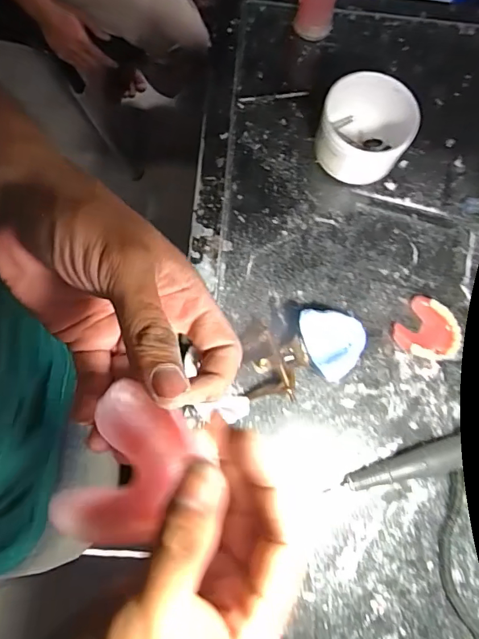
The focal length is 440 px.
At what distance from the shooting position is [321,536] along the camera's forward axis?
0.396 m

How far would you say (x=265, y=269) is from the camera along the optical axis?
448 mm

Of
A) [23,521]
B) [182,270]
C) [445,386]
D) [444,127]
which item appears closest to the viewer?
[182,270]

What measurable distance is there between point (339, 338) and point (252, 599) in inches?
10.20

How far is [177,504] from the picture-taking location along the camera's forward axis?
0.155m

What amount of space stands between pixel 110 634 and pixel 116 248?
140 millimetres

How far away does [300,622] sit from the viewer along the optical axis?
1.247 ft

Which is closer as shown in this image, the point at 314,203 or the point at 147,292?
the point at 147,292

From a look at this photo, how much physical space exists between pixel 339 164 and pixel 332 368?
0.211m

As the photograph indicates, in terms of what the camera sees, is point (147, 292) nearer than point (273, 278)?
Yes

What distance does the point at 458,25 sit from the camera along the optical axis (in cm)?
52.1

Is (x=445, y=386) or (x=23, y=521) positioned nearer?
(x=23, y=521)

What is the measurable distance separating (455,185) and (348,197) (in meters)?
0.119

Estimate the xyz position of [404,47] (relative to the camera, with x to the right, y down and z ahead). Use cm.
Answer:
(19.2, -31.6, 51.3)

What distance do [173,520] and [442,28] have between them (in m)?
0.610

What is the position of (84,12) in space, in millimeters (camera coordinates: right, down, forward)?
(-308, -608, 876)

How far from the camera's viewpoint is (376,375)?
42.8cm

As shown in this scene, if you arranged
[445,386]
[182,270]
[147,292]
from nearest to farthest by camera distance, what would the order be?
1. [147,292]
2. [182,270]
3. [445,386]

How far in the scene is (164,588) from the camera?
0.499 feet

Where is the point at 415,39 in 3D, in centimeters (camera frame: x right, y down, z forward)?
(20.6, -32.7, 51.6)

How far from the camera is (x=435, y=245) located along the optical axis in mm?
460

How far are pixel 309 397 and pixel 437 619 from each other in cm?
21.8

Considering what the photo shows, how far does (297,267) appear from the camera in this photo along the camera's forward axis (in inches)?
17.75
